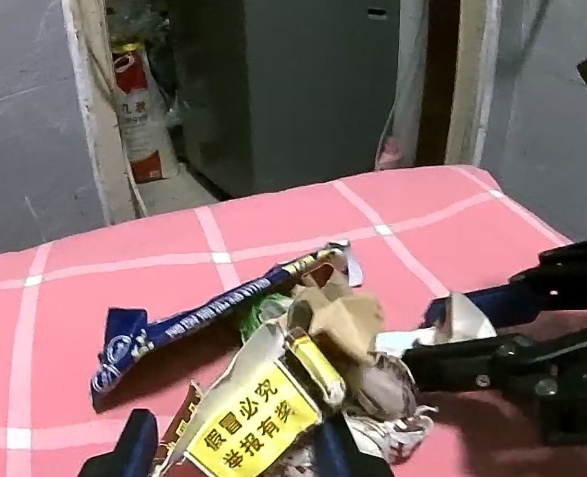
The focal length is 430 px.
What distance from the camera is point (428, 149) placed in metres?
0.949

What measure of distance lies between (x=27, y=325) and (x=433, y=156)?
92.8cm

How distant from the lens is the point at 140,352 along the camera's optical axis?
13.9 cm

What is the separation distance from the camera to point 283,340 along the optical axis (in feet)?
0.377

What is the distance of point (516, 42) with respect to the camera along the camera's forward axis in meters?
0.756

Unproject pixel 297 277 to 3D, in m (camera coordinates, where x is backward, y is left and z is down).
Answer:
(-0.182, -0.002, 0.017)

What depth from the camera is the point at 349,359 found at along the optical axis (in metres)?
0.124

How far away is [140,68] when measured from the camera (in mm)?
1293

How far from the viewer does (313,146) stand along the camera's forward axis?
112.4 cm

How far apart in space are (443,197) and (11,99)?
0.481 meters

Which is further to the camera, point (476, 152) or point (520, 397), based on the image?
point (476, 152)

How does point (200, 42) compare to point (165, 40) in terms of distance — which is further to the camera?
point (165, 40)

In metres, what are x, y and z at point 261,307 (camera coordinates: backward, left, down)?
(-0.171, 0.013, 0.028)

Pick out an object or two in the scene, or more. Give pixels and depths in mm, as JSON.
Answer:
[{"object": "yellow-labelled carton", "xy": [251, 433], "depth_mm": 101}, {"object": "white sack", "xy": [144, 130], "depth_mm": 1371}, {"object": "grey appliance", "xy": [285, 47], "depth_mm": 939}, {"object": "blue wrapper", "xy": [203, 323], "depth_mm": 159}]

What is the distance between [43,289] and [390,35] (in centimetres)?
115.0

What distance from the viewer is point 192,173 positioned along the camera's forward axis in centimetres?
148.0

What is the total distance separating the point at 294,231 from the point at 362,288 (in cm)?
6.3

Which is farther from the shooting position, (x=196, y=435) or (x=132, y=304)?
(x=132, y=304)
